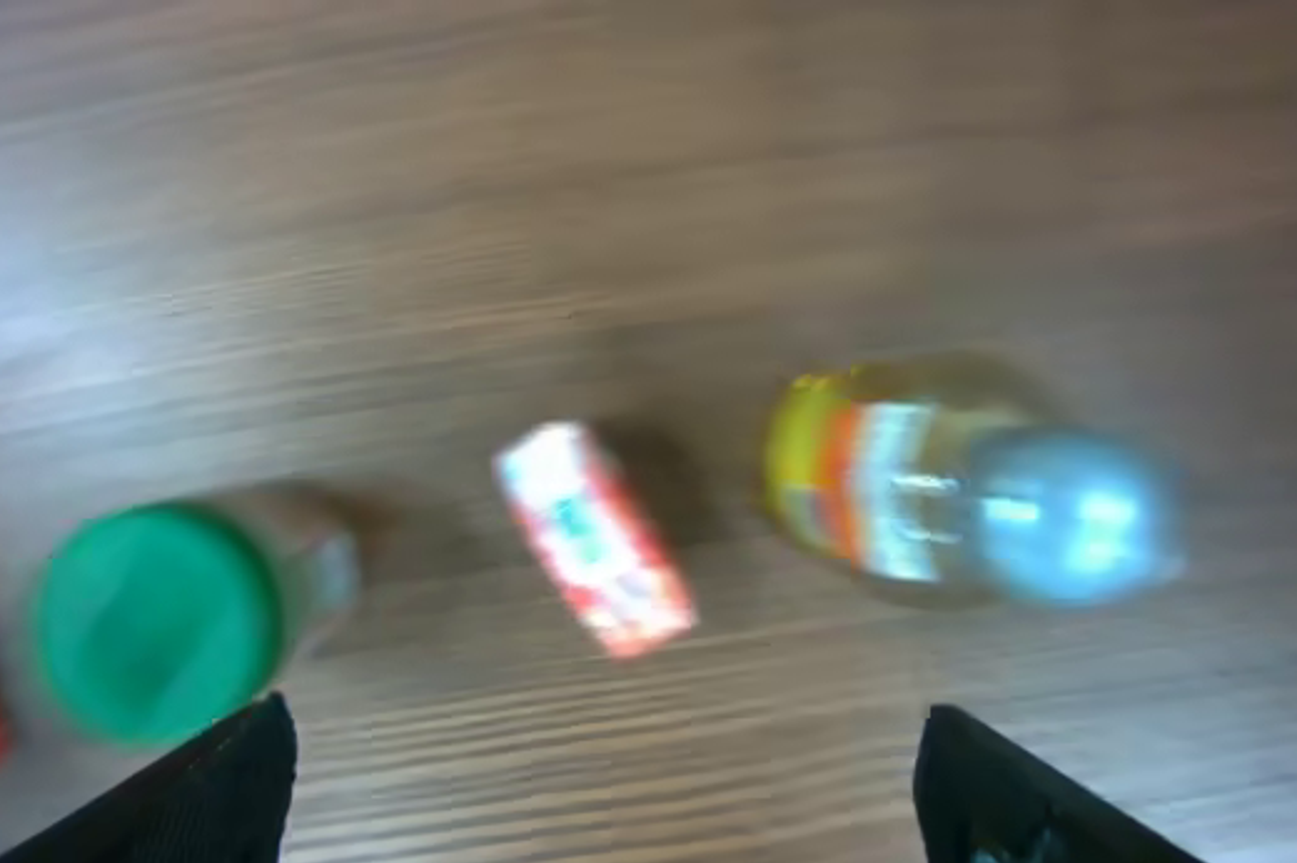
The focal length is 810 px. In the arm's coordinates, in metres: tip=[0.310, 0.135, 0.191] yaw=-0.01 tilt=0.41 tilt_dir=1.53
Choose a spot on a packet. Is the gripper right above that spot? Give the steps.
Packet: at (599, 572)
Spot straight below the gripper: (599, 553)
Offset right in the image ~ 0.001 m
Offset up in the image ~ -0.006 m
Image right, in the arm's axes = (cos(yaw), sin(yaw)) = (cos(-0.01), sin(-0.01)) = (1.000, -0.010)
Image up, in the arm's axes = (-sin(yaw), cos(yaw)) = (0.010, 1.000)
Move = offset right * image right + offset up * image up = 0.001 * (1.000, -0.010) + (-0.006) * (0.010, 1.000) = (0.001, -0.006) m
New position = tip + move = (0.310, 0.135) + (0.001, -0.006) = (0.311, 0.129) m
Length of the move = sqrt(0.001**2 + (-0.006)**2) = 0.006 m
Lined up (within 0.02 m)? 0.006 < 0.02, so yes
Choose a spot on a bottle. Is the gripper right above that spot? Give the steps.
Bottle: at (949, 487)
Spot straight below the gripper: (599, 553)
Offset right in the image ~ 0.066 m
Offset up in the image ~ 0.027 m
Image right, in the arm's axes = (cos(yaw), sin(yaw)) = (cos(-0.01), sin(-0.01)) = (1.000, -0.010)
Image up, in the arm's axes = (-sin(yaw), cos(yaw)) = (0.010, 1.000)
Move = offset right * image right + offset up * image up = 0.066 * (1.000, -0.010) + 0.027 * (0.010, 1.000) = (0.066, 0.026) m
New position = tip + move = (0.310, 0.135) + (0.066, 0.026) = (0.376, 0.161) m
Length of the move = sqrt(0.066**2 + 0.026**2) = 0.071 m
Lined up (within 0.02 m)? 0.071 >= 0.02, so no
